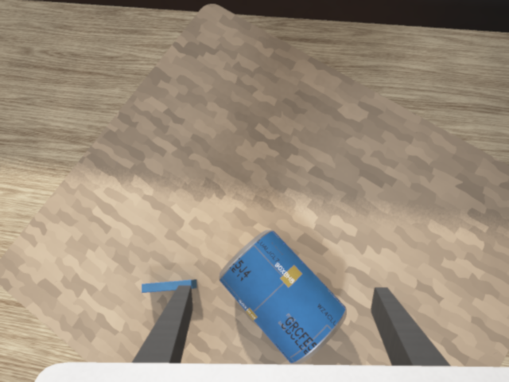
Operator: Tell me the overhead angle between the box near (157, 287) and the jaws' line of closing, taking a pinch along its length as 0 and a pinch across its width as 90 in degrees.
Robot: 5
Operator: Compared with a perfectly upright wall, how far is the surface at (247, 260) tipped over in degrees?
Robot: 88
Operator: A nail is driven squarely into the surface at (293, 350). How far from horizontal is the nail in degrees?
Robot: 47
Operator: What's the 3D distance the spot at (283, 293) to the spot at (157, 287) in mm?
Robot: 141
